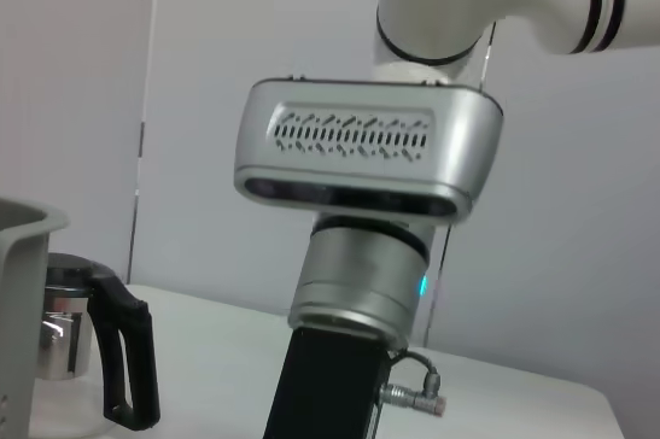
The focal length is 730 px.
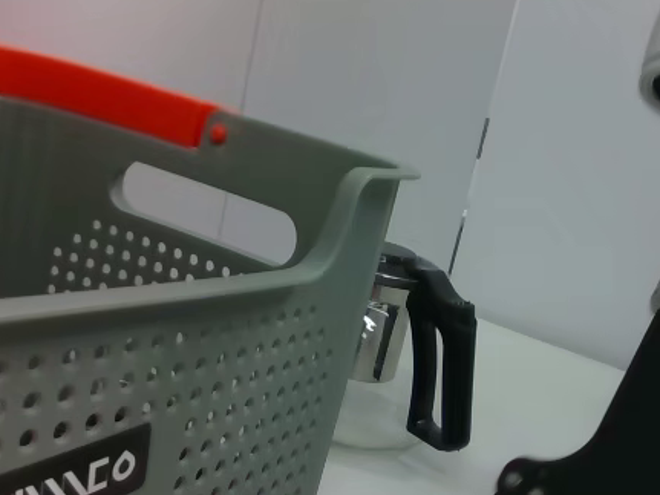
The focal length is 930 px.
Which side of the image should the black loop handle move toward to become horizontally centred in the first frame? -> right
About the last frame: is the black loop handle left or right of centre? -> right
